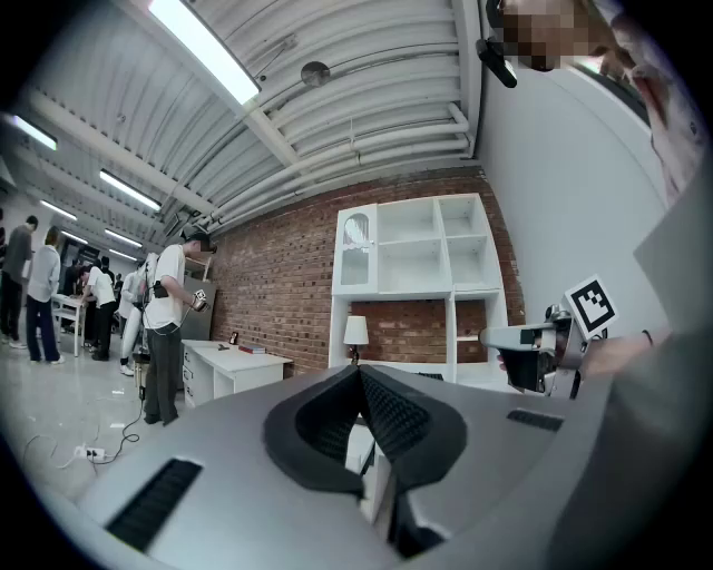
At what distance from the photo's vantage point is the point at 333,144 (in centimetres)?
150.2

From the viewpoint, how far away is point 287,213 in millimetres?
1928

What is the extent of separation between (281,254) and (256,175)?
1258 mm

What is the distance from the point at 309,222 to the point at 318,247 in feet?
1.259

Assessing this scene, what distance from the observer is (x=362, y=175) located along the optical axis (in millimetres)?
1589

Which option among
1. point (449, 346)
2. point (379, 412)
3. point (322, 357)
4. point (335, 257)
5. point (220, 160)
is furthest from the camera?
point (220, 160)

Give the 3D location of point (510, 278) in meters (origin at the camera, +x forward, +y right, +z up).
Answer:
(0.986, 1.134, 0.041)

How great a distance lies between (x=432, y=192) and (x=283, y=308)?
1800 millimetres

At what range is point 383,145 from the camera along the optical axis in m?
1.306

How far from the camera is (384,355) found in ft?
3.793

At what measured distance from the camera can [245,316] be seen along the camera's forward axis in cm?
174.1

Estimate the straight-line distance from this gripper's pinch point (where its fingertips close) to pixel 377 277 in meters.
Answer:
0.887

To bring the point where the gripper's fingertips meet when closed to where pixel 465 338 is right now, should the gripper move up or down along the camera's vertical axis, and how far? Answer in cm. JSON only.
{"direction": "down", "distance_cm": 22.9}

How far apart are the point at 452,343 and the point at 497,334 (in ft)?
2.398

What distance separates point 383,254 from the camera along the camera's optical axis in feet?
3.793

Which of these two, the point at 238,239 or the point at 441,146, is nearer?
the point at 441,146

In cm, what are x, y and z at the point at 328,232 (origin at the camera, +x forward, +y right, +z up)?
(161.9, -28.5, 52.2)

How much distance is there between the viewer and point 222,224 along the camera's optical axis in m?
2.190

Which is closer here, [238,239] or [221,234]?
[238,239]

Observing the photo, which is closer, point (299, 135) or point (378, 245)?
point (378, 245)

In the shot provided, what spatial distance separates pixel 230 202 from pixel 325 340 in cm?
219.6

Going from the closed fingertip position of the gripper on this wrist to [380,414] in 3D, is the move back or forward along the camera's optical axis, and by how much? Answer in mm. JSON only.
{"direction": "back", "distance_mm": 29}

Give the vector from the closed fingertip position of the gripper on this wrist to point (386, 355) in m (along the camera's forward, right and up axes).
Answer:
(1.045, 0.203, -0.464)

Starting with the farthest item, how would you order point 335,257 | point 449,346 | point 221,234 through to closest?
point 221,234
point 335,257
point 449,346

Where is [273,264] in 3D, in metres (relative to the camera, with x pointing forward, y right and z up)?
(1.771, -0.935, 0.226)

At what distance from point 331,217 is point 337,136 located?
90.1cm

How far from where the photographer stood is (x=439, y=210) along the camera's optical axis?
38.37 inches
